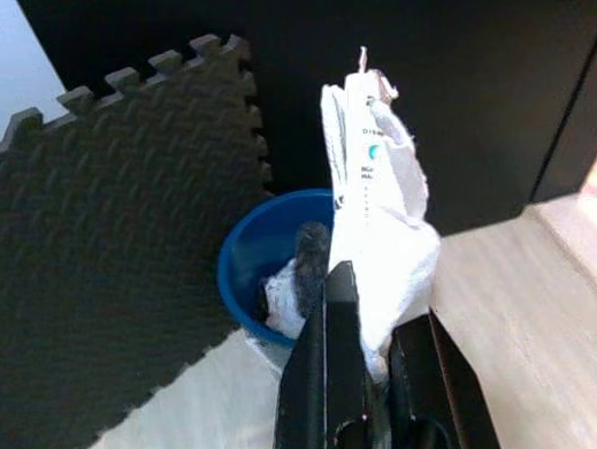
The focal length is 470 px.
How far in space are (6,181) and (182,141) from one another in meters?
0.181

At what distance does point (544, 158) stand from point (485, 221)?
17.2 cm

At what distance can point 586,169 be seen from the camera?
0.958 meters

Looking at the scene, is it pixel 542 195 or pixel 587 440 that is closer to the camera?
pixel 587 440

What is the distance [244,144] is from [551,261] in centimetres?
66.6

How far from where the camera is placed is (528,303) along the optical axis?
86.0 cm

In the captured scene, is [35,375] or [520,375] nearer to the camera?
[35,375]

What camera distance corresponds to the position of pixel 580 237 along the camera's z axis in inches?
36.98

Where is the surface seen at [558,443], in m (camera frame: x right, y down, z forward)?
(0.400, 0.337, 0.707)

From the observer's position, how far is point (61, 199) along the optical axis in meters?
0.506

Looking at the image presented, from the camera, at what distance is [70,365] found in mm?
651

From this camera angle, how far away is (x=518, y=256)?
92.6 cm

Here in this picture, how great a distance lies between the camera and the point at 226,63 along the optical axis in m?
0.535

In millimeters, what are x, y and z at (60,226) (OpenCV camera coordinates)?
(-256, 2, 522)

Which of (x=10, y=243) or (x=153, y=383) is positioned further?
(x=153, y=383)

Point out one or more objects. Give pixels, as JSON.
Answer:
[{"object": "bucket", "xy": [259, 260]}, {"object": "crumpled white paper wrapper", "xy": [374, 203]}]

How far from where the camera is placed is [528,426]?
72.7 centimetres

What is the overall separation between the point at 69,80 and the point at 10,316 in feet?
0.887
